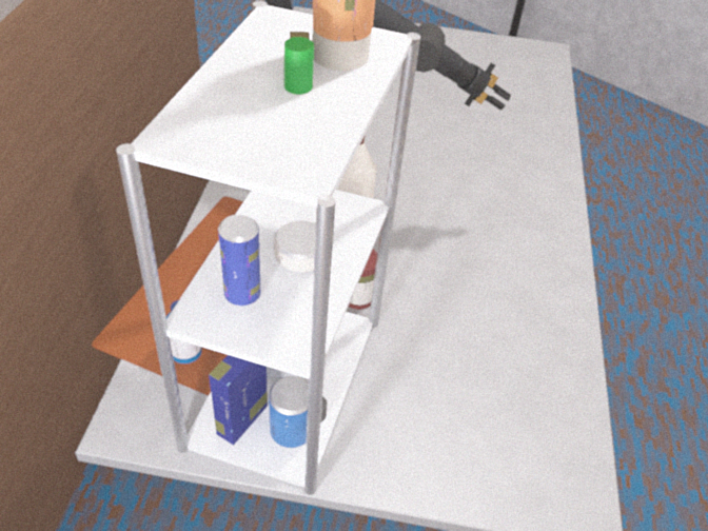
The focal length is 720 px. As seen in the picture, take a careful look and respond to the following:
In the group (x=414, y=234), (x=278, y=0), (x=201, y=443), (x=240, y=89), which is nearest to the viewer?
(x=240, y=89)

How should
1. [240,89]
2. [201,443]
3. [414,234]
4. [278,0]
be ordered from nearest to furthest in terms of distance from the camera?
[240,89] → [201,443] → [278,0] → [414,234]

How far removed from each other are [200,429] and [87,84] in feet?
3.234

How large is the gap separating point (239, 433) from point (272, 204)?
38.6 cm

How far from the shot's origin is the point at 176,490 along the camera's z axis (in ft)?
6.902

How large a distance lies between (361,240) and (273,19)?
1.166ft

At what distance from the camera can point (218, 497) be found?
2.097m

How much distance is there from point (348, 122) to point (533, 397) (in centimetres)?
72.7

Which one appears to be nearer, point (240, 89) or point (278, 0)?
point (240, 89)

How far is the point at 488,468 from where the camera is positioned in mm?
1216

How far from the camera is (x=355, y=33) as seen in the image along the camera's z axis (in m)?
0.876

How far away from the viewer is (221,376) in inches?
42.72

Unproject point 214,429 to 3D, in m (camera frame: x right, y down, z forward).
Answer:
(-0.238, 0.279, 1.217)

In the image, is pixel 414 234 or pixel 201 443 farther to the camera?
pixel 414 234

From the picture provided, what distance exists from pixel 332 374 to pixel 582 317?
54.0cm

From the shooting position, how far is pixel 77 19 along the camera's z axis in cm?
165.2

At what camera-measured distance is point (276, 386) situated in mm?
1156

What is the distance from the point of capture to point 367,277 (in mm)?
1381

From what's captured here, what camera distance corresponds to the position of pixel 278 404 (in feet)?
3.716

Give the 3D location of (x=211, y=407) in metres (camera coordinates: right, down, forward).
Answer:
(-0.249, 0.248, 1.247)

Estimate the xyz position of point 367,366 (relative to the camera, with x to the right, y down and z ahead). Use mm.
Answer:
(25, 190, 1348)

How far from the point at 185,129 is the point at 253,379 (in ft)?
1.597
